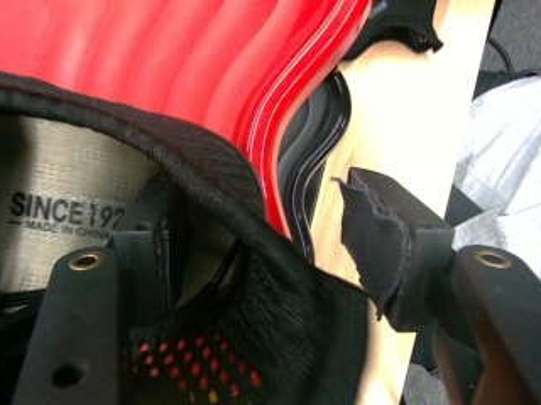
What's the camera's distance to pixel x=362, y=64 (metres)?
0.480m
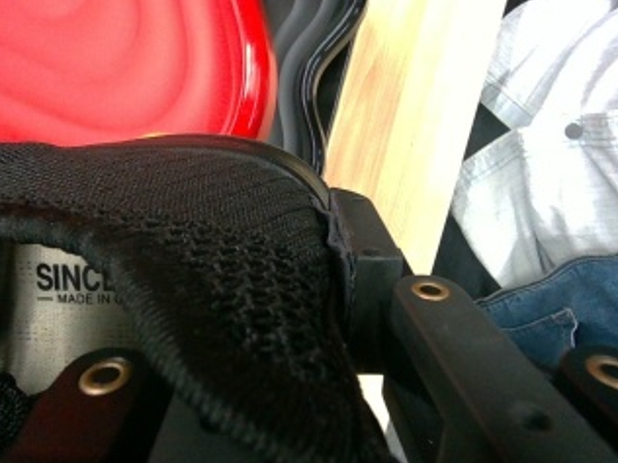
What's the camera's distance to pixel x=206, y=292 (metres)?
0.069m
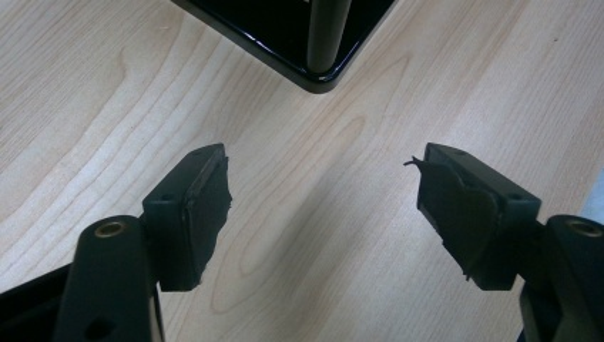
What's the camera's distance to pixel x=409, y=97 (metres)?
0.177m
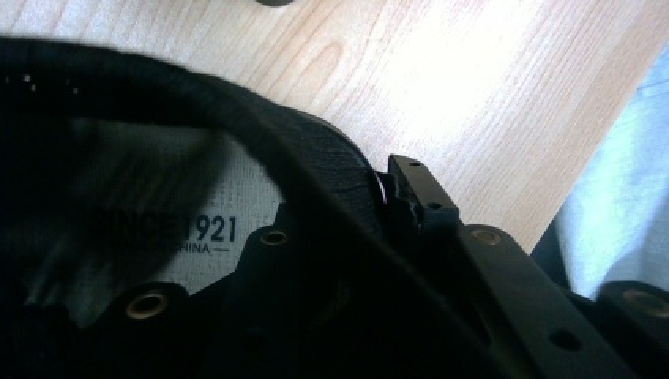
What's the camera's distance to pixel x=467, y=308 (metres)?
0.068m
